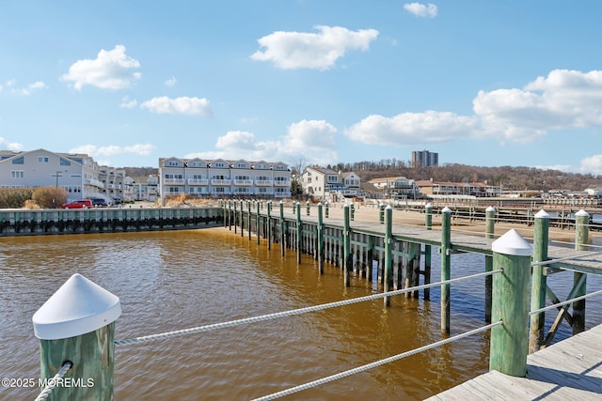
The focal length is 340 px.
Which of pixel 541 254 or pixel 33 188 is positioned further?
pixel 33 188

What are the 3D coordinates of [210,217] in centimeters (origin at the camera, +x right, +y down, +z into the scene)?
(-1116, 208, 4184)

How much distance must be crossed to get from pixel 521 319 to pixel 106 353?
11.9ft

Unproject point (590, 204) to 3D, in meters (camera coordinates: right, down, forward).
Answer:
(39.21, 0.51, 46.12)

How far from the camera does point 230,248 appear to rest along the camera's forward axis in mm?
25406

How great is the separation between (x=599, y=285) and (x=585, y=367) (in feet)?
51.1

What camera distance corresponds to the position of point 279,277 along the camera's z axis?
1633cm

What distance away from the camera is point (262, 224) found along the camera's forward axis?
1161 inches

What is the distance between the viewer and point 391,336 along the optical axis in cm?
963

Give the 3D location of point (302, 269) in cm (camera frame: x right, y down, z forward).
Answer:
(7, 360, 1784)

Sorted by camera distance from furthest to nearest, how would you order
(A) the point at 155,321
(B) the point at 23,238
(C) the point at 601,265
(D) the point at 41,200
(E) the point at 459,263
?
1. (D) the point at 41,200
2. (B) the point at 23,238
3. (E) the point at 459,263
4. (A) the point at 155,321
5. (C) the point at 601,265

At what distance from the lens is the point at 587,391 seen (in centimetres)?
322

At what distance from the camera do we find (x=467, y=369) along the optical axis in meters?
7.91

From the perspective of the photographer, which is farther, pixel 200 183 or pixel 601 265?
pixel 200 183

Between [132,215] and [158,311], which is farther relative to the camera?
[132,215]

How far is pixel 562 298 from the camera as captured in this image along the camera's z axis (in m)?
12.7

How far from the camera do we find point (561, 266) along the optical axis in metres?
7.66

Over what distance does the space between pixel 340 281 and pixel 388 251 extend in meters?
3.69

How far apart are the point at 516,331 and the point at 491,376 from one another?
529mm

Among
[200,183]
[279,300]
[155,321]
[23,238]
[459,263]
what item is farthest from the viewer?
[200,183]

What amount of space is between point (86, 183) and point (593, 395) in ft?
241

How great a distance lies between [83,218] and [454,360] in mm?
39577

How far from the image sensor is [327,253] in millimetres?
19250
